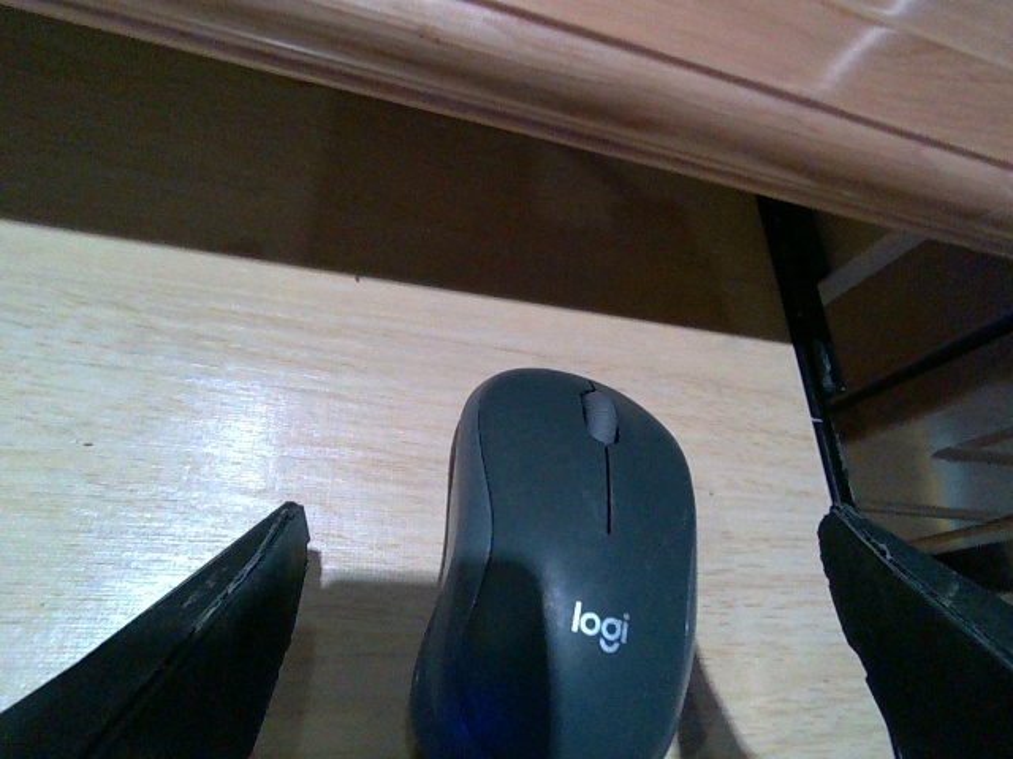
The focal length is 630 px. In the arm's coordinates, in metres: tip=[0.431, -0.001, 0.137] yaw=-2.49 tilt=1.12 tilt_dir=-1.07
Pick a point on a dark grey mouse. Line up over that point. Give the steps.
Dark grey mouse: pixel (562, 571)
Where the gripper would land: (526, 555)
Error right in the image ≈ 0.006 m
Error up in the image ≈ -0.003 m
Image right, in the arm's axes = (cos(yaw), sin(yaw)) = (cos(-2.49), sin(-2.49)) = (-0.795, -0.606)
Image up, in the arm's axes = (-sin(yaw), cos(yaw)) = (0.606, -0.795)
Move = error right × image right + error up × image up = 0.006 × (-0.795, -0.606) + (-0.003) × (0.606, -0.795) = (-0.007, -0.001) m
Goal = tip + move = (0.431, -0.001) + (-0.007, -0.001) = (0.424, -0.002) m
Distance to move = √((-0.007)² + (-0.001)²) = 0.007 m
Lined up before moving (within 0.02 m)? 0.007 < 0.02, so yes
